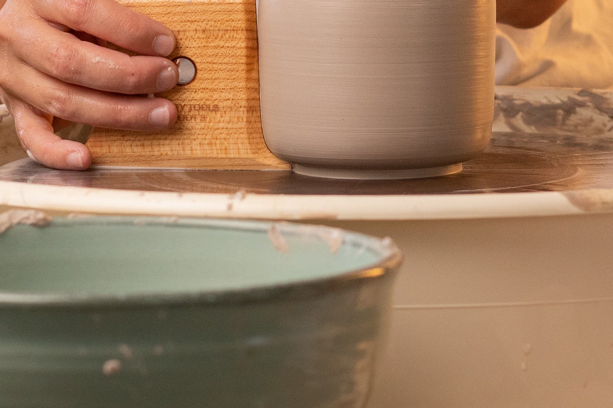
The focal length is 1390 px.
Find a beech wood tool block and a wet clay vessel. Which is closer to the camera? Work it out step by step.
Beech wood tool block: pixel (212, 88), depth ~ 65.9 cm
Wet clay vessel: pixel (378, 66), depth ~ 58.5 cm
Comparison: 58.5 < 65.9
Closer: wet clay vessel
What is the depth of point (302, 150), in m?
0.609
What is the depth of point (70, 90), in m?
0.677
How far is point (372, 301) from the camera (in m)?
0.415
